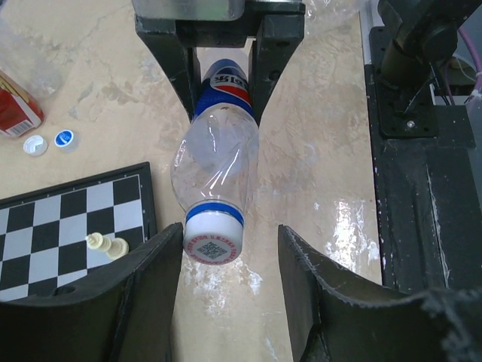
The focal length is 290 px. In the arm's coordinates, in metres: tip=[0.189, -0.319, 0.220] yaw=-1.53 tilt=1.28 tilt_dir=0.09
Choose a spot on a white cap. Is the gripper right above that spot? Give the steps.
White cap: pixel (213, 237)
Spot straight below the gripper: (229, 231)
Error right in the picture ≈ -0.004 m
Error up in the picture ≈ -0.006 m
Picture right, in the arm's axes = (cos(yaw), sin(yaw)) = (cos(-1.53), sin(-1.53)) = (0.041, -0.999)
Picture up, in the arm's axes = (-sin(yaw), cos(yaw)) = (0.999, 0.041)
Move = error right · picture right + error up · picture up = -0.004 · (0.041, -0.999) + (-0.006) · (0.999, 0.041) = (-0.006, 0.004) m
Goal = tip + move = (0.189, -0.319) + (-0.006, 0.004) = (0.183, -0.315) m
Length of the move = √((-0.006)² + 0.004²) = 0.007 m
Lined up (within 0.02 m)? 0.007 < 0.02, so yes
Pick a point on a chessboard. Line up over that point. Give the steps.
Chessboard: pixel (46, 224)
Spot straight below the gripper: (229, 231)
Error right in the picture ≈ -0.269 m
Error up in the picture ≈ 0.069 m
Picture right, in the arm's axes = (cos(yaw), sin(yaw)) = (cos(-1.53), sin(-1.53)) = (0.041, -0.999)
Picture up, in the arm's axes = (-sin(yaw), cos(yaw)) = (0.999, 0.041)
Move = error right · picture right + error up · picture up = -0.269 · (0.041, -0.999) + 0.069 · (0.999, 0.041) = (0.058, 0.272) m
Goal = tip + move = (0.189, -0.319) + (0.058, 0.272) = (0.247, -0.047) m
Length of the move = √(0.058² + 0.272²) = 0.278 m
Lined up before the move (within 0.02 m)? 0.278 ≥ 0.02, so no
